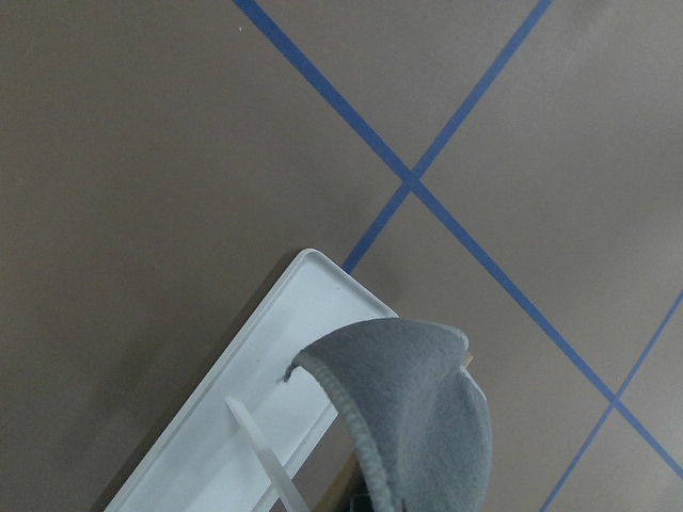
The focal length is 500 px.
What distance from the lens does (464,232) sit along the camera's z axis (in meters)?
0.410

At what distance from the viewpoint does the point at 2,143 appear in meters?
0.253

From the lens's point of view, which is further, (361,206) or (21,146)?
(361,206)

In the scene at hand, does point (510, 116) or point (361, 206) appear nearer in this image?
point (361, 206)

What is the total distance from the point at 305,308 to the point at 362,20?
198 millimetres

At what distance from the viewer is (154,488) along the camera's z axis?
334 millimetres

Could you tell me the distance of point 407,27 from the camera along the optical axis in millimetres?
342

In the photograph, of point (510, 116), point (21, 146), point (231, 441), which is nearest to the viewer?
point (21, 146)

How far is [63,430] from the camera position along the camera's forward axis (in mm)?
301

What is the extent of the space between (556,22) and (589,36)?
1.67 inches

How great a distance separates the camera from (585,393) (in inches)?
21.46

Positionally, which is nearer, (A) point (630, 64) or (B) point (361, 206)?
(B) point (361, 206)

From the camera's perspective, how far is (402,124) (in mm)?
359

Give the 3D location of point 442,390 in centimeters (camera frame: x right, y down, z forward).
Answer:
(4.6, 6.1, 22.8)

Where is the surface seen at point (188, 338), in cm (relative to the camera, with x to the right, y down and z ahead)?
(-10.0, 5.2, 32.3)

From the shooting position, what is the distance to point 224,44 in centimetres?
29.1

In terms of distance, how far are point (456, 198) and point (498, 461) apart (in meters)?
0.283

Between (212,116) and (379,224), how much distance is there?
0.462 ft

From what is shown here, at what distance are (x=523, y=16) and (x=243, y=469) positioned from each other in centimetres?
40.5

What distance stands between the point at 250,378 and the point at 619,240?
0.398m

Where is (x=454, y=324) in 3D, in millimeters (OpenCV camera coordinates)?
(97, 57, 429)

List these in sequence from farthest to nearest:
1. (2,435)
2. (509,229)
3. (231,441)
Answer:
1. (509,229)
2. (231,441)
3. (2,435)

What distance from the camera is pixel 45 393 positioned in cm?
29.1
